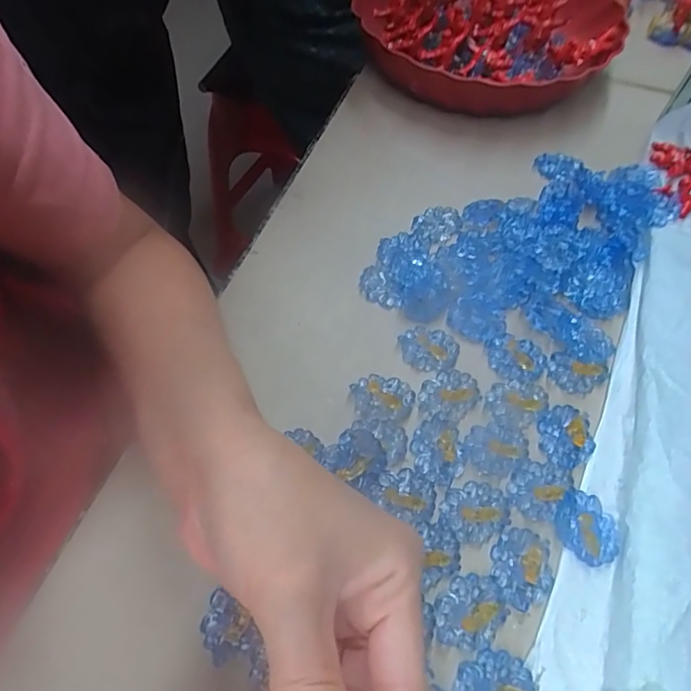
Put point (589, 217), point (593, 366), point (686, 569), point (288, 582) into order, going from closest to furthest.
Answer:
point (288, 582) → point (686, 569) → point (593, 366) → point (589, 217)

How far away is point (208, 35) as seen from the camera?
0.80m

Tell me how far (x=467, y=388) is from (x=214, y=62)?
2.464 ft

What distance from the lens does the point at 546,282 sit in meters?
0.34

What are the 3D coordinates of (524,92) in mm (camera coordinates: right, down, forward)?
(143, -202, 411)

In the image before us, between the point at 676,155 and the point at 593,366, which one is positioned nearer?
the point at 593,366

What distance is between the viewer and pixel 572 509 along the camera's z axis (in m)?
0.28

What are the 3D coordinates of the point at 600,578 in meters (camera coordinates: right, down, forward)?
(0.132, 0.121, 0.271)

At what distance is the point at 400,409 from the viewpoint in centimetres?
30.8

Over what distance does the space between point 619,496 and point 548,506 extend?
0.04 m

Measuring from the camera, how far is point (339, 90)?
2.327ft

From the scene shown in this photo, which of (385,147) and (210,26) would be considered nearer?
(385,147)

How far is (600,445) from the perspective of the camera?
0.31 m

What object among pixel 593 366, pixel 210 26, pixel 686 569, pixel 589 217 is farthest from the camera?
pixel 210 26

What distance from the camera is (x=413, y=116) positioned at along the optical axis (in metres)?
0.46

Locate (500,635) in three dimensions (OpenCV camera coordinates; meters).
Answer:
(0.077, 0.143, 0.259)

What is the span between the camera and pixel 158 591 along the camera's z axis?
0.873 feet

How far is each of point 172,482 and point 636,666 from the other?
22.4 cm

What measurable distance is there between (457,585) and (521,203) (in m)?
0.26

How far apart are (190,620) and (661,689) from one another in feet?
0.72

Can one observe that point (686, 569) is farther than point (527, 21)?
No

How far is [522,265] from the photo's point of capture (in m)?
0.34

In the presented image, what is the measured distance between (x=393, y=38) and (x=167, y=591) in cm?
47.1
